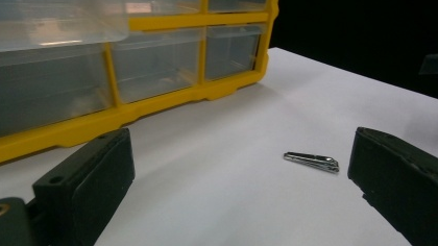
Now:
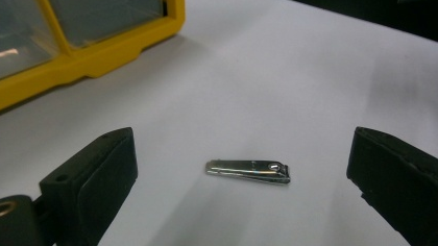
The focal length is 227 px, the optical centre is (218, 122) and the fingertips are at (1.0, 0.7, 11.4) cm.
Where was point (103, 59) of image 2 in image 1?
[217, 90]
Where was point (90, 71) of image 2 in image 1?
[209, 96]
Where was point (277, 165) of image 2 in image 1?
[331, 158]
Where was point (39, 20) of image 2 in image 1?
[189, 63]
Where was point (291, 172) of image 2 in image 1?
[339, 165]
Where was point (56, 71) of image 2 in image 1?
[194, 92]
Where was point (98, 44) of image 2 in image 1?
[215, 81]
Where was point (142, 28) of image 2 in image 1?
[239, 75]
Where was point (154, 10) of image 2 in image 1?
[247, 66]
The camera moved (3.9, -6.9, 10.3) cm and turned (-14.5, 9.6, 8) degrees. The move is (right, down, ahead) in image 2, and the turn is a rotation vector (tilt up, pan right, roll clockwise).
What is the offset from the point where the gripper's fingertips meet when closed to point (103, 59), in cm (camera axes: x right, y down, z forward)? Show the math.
Same point in image 1: (217, 90)
Lens distortion: small
With the camera's turn undone = (217, 90) rotated by (14.5, -9.6, -8) degrees = (168, 30)
Parallax in x = 168 - 103 = 65 px
Pixels from centre = 168 - 218 = -50 px
Depth = (focal length × move right - pixels from centre × move ahead) / parallax = (227 × 3.9 - (-50) × 10.3) / 65 = (885.3 - (-515)) / 65 = 1400.3 / 65 = 21.5 cm
Right of the camera = (x - centre x) × depth / focal length = (103 - 218) × 21.5 / 227 = -10.9 cm
Down from the camera = (y - centre y) × depth / focal length = (59 - 122) × 21.5 / 227 = -6.0 cm
Offset = (right, down, depth) - fingertips = (-10.9, -6.0, 21.5) - (1.0, 0.7, 11.4) = (-11.9, -6.7, 10.1) cm
Between the fingers? no
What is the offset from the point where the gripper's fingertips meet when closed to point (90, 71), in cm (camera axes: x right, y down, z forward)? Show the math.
Same point in image 1: (209, 96)
Lens distortion: small
With the camera's turn undone = (209, 96) rotated by (14.5, -9.6, -8) degrees = (160, 38)
Parallax in x = 160 - 90 = 70 px
Pixels from centre = 160 - 218 = -58 px
Depth = (focal length × move right - pixels from centre × move ahead) / parallax = (227 × 3.9 - (-58) × 10.3) / 70 = (885.3 - (-597.4)) / 70 = 1482.7 / 70 = 21.2 cm
Right of the camera = (x - centre x) × depth / focal length = (90 - 218) × 21.2 / 227 = -12.0 cm
Down from the camera = (y - centre y) × depth / focal length = (71 - 122) × 21.2 / 227 = -4.8 cm
Offset = (right, down, depth) - fingertips = (-12.0, -4.8, 21.2) - (1.0, 0.7, 11.4) = (-13.0, -5.5, 9.8) cm
Between the fingers? no
